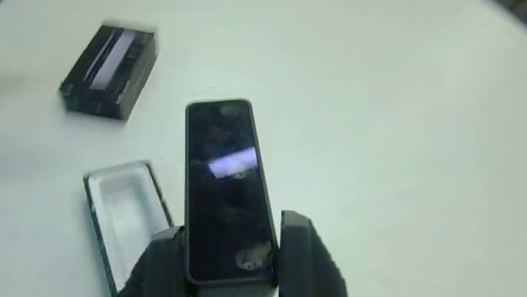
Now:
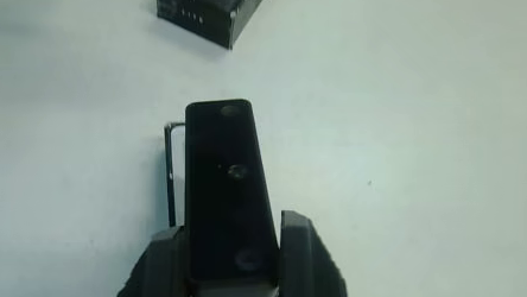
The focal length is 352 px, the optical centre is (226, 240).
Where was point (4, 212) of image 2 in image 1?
out of view
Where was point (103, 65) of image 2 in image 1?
[30, 151]
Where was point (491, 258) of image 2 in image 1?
[345, 217]
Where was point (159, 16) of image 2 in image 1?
[68, 109]
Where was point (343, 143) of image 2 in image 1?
hidden
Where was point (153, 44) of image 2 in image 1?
[67, 130]
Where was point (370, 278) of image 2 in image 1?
hidden
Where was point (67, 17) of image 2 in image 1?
out of view
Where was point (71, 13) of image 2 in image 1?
[0, 122]
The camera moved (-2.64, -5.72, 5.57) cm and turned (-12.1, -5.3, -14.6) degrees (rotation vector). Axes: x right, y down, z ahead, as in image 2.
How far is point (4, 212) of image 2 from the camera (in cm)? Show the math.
Match in image 1: out of view, so can't triangulate
Depth by eye ≈ 18.2 cm
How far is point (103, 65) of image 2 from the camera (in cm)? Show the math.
Match in image 1: (30, 151)
Lens distortion: small
Without the rotation = (30, 151) rotated by (12.1, 5.3, 14.6) degrees = (94, 26)
Disparity in y = 26 - 65 = -39 px
Pixels from centre = 26 - 240 = -214 px
Depth = (focal length · move down - pixels from centre · move ahead) / disparity = (352 · (-5.72) - (-214) · 5.57) / (-39) = (-2013.44 - (-1191.98)) / (-39) = -821.46 / (-39) = 21.1 cm
